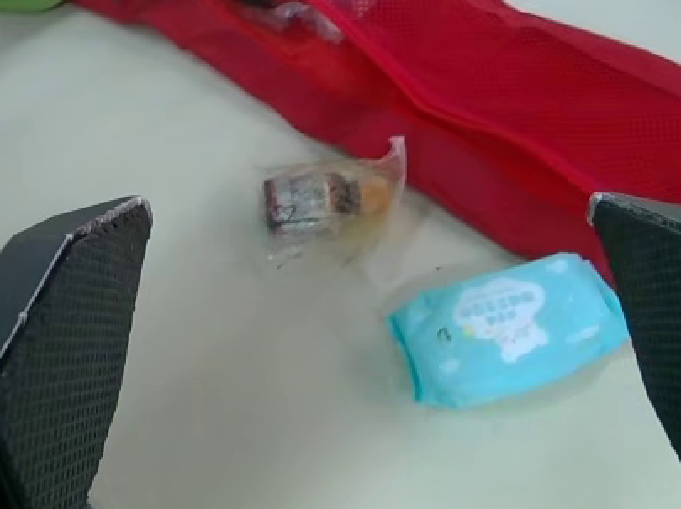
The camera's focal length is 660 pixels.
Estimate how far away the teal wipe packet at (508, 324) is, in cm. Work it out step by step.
Actual span: about 4.9 cm
Endpoints: (494, 273), (526, 390)
Apparent span = sqrt((526 - 494)^2 + (390 - 273)^2) = 121 px
Distance = focal length * actual span / apparent span = 660 * 4.9 / 121 = 26.7 cm
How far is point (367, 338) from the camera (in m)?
0.288
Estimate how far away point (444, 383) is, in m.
0.259
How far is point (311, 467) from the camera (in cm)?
25.5
